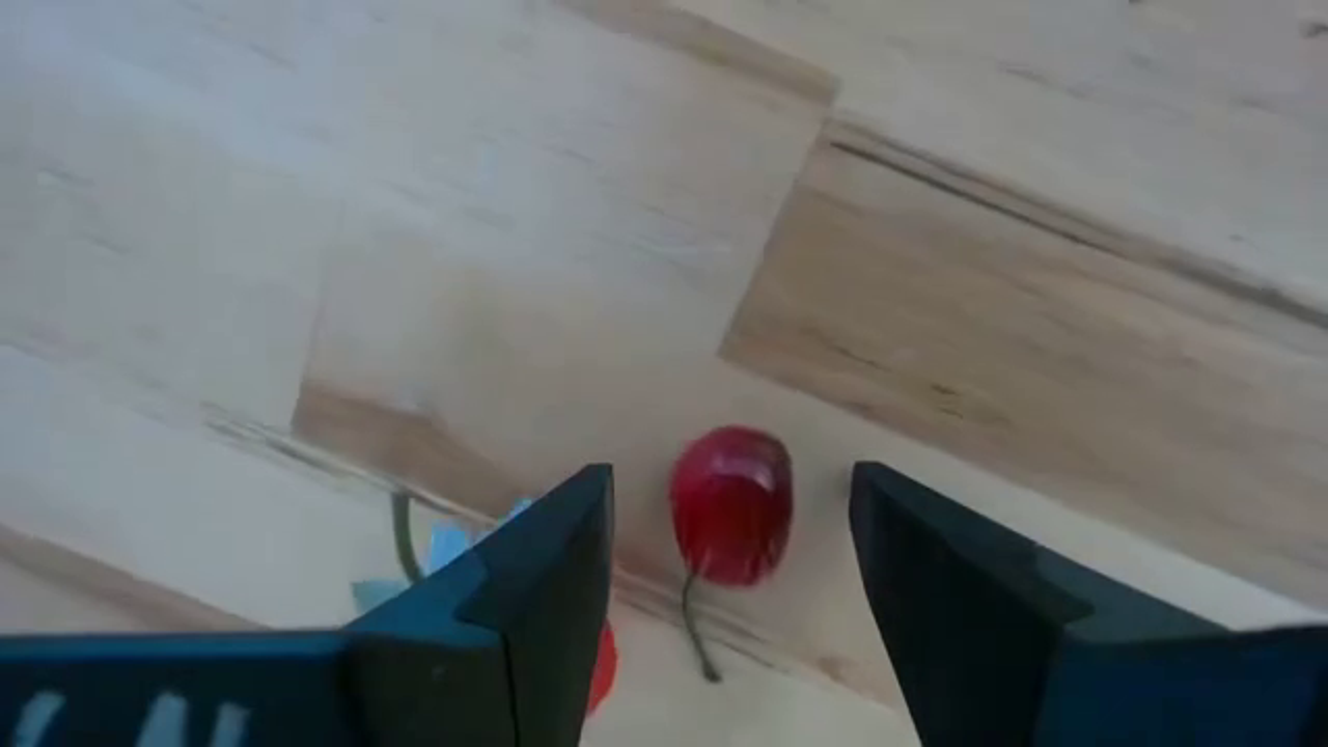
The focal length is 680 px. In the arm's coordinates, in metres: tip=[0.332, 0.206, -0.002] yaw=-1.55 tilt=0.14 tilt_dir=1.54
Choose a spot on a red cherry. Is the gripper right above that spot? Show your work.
Red cherry: pixel (731, 501)
Going straight down, the gripper lands at: (737, 493)
Offset right in the image ≈ -0.001 m
Offset up in the image ≈ 0.006 m
Image right, in the arm's axes = (cos(yaw), sin(yaw)) = (cos(-1.55), sin(-1.55)) = (0.021, -1.000)
Image up, in the arm's axes = (-sin(yaw), cos(yaw)) = (1.000, 0.021)
Move = offset right · image right + offset up · image up = -0.001 · (0.021, -1.000) + 0.006 · (1.000, 0.021) = (0.006, 0.001) m
Goal = tip + move = (0.332, 0.206) + (0.006, 0.001) = (0.338, 0.207) m
Distance to move = √(0.006² + 0.001²) = 0.006 m
Lined up (within 0.02 m)? 0.006 < 0.02, so yes
